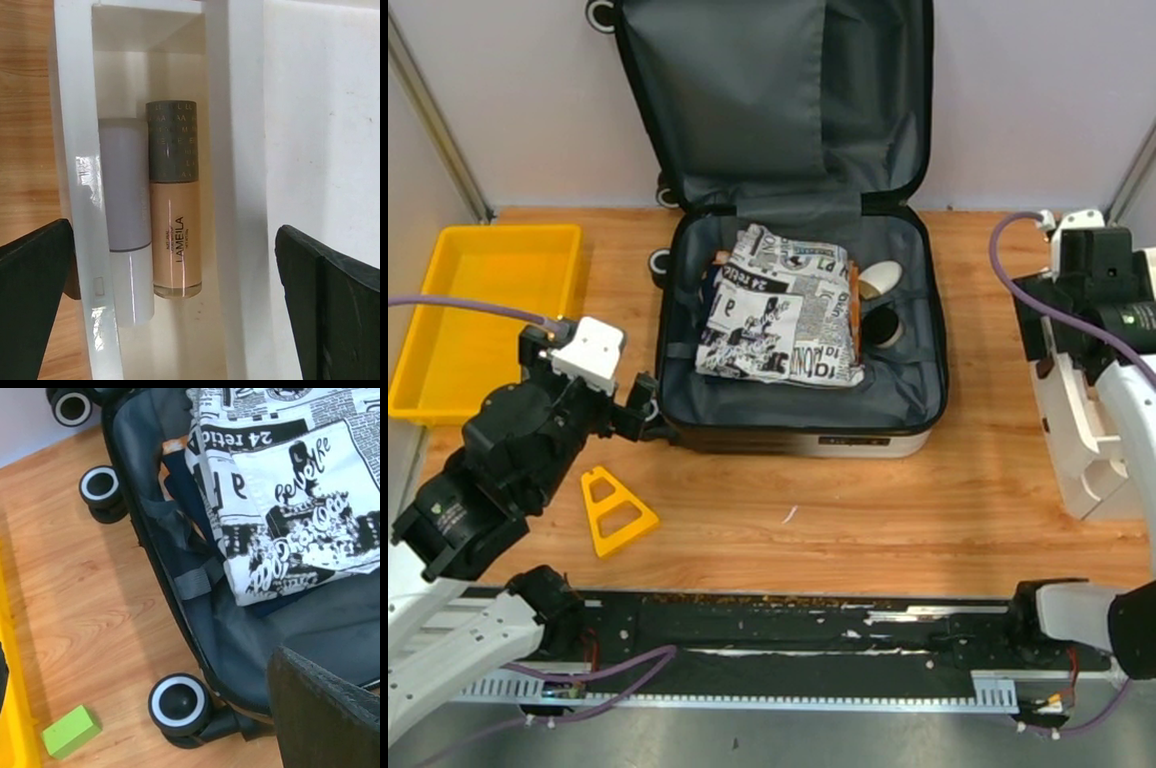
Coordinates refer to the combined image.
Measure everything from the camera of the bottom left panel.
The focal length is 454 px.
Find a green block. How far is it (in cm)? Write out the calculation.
Pixel: (71, 731)
Edges: (46, 749), (94, 715)
Apparent size = sqrt((94 - 46)**2 + (749 - 715)**2) = 59 px
Physical size ~ 5.3 cm
Depth = focal length * physical size / apparent size = 454 * 5.3 / 59 = 40.8 cm
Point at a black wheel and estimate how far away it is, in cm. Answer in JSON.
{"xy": [178, 705], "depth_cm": 37.7}
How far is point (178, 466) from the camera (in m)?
0.480
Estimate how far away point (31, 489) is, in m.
0.631
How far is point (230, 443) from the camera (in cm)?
43.0
